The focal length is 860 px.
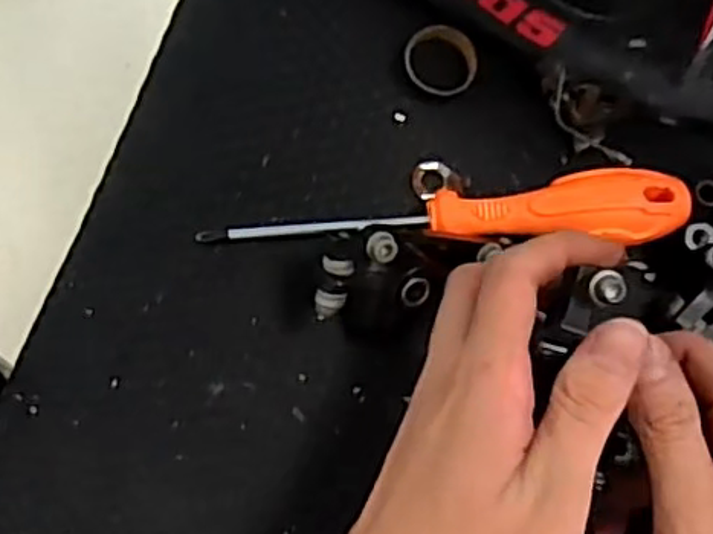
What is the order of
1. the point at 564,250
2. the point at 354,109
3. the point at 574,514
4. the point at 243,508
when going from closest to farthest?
the point at 574,514 < the point at 564,250 < the point at 243,508 < the point at 354,109

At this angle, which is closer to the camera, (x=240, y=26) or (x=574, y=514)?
(x=574, y=514)

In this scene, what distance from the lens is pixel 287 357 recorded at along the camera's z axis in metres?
0.360

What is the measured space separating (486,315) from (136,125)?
19.3cm

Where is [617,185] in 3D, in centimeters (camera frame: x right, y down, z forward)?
(10.6, -3.3, 35.8)

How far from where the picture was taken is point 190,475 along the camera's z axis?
1.144ft

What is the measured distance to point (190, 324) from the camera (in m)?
0.359

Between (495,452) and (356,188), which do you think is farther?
(356,188)

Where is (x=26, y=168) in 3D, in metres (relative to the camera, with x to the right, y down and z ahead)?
(-0.329, -0.098, 0.848)

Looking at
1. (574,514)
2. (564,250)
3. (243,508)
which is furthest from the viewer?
(243,508)

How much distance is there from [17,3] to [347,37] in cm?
59.7

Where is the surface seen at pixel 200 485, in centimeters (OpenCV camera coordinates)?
(-6.3, 8.9, 34.8)

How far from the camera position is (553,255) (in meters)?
0.287

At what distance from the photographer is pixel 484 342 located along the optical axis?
0.275 m

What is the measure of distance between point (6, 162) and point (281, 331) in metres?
0.594

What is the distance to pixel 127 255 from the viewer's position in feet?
1.195

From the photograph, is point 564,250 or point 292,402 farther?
point 292,402

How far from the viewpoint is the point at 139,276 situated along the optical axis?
0.362 meters

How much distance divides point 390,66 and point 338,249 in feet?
0.347

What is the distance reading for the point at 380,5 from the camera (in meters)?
0.390

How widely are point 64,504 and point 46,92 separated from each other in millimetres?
616

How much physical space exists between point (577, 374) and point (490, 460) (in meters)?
0.038

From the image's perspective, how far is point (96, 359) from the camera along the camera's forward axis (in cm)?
35.6
